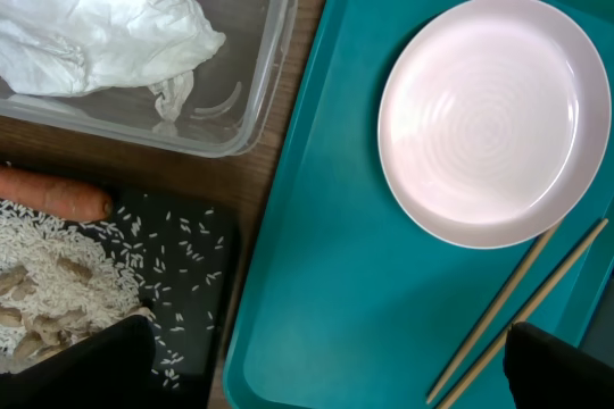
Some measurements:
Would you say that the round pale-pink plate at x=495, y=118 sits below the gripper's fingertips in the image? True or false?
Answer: False
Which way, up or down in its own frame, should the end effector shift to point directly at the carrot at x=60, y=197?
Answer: Down
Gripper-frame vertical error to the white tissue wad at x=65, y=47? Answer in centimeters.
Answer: Up: 6.1 centimeters
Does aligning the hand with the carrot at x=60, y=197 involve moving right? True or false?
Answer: False
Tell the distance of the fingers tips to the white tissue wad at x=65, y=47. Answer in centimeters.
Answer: Approximately 23.6 centimeters
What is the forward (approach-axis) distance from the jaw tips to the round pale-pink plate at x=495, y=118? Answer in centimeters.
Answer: Approximately 22.2 centimeters
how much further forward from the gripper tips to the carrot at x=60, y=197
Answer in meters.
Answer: Approximately 0.149 meters
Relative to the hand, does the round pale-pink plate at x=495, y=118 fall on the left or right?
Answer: Right
